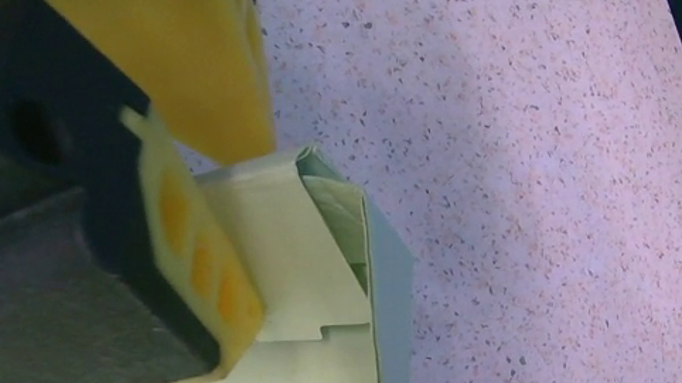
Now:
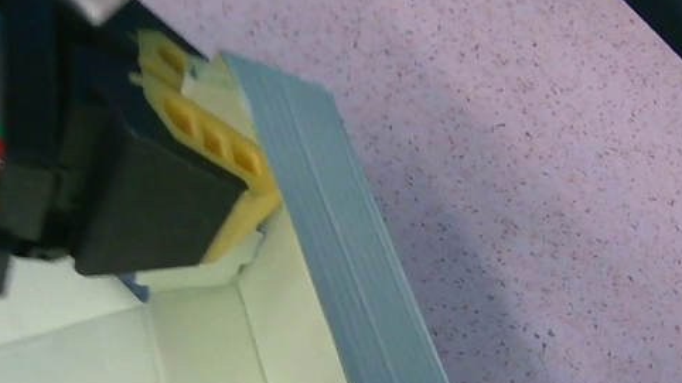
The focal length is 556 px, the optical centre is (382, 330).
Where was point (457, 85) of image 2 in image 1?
[504, 41]
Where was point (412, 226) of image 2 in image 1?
[415, 189]
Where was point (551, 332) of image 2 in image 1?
[522, 360]
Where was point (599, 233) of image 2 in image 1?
[592, 265]
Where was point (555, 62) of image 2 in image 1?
[601, 61]
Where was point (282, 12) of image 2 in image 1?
out of view
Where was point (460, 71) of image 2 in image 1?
[510, 26]
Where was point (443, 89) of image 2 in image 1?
[488, 39]
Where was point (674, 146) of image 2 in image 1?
[676, 197]
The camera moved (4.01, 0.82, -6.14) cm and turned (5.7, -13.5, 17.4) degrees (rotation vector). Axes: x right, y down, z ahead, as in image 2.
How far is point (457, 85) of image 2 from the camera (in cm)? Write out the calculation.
Same point in image 1: (504, 41)
Lens distortion: small
With the camera's turn undone = (504, 41) rotated by (-5.7, 13.5, -17.4) degrees = (551, 49)
Disparity in x = 551 - 457 = 94 px
Pixels from centre = 551 - 382 = 169 px
Depth = (focal length × move right - pixels from centre × move ahead) / disparity = (556 × 4.01 - 169 × (-6.14)) / 94 = (2229.56 - (-1037.66)) / 94 = 3267.22 / 94 = 34.8 cm
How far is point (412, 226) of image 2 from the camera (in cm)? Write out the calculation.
Same point in image 1: (415, 189)
Lens distortion: small
With the camera's turn undone = (415, 189) rotated by (-5.7, 13.5, -17.4) degrees = (510, 219)
Disparity in x = 510 - 412 = 98 px
Pixels from centre = 510 - 382 = 128 px
Depth = (focal length × move right - pixels from centre × move ahead) / disparity = (556 × 4.01 - 128 × (-6.14)) / 98 = (2229.56 - (-785.92)) / 98 = 3015.48 / 98 = 30.8 cm
